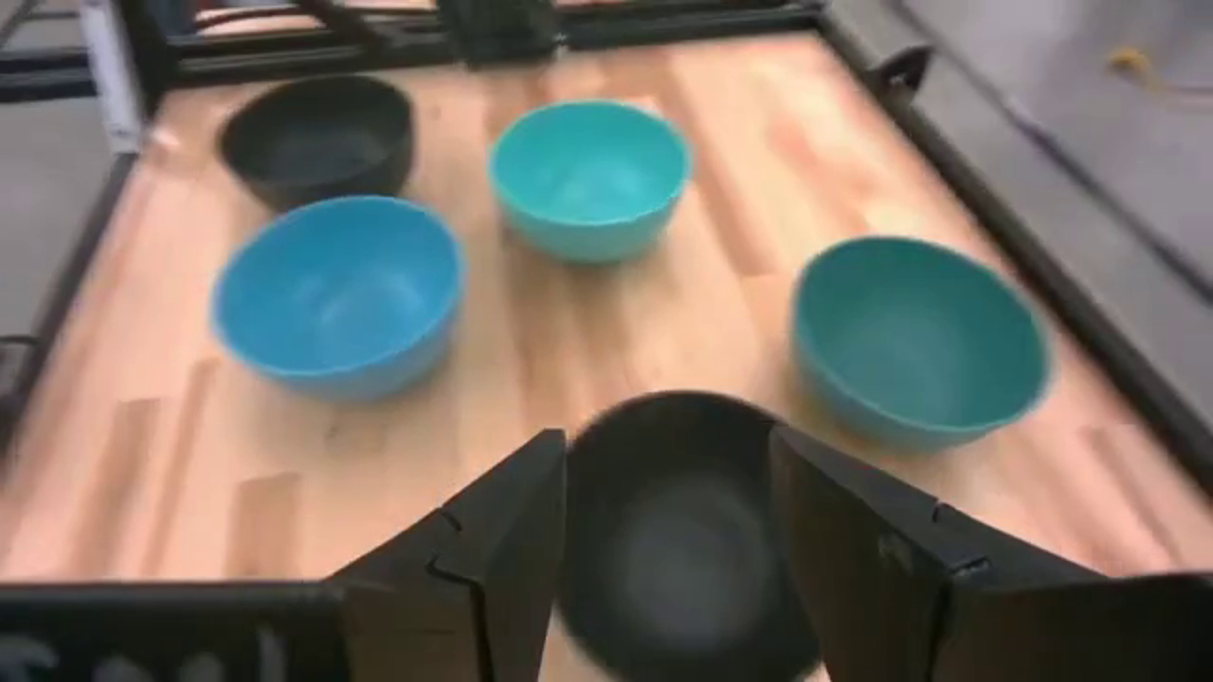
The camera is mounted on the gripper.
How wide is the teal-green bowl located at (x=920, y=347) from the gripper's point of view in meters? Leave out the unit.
0.145

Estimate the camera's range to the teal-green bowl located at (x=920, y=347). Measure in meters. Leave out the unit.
0.415

